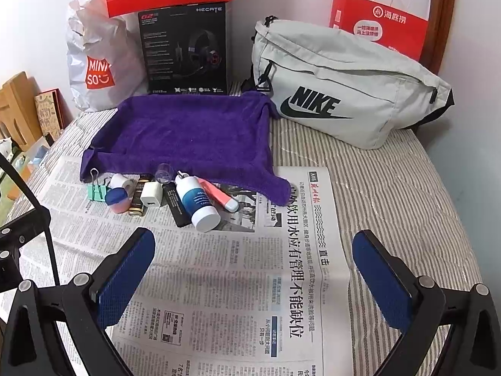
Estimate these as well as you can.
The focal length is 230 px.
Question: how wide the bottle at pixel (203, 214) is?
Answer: 3.5 cm

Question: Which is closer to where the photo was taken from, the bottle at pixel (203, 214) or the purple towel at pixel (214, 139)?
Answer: the bottle

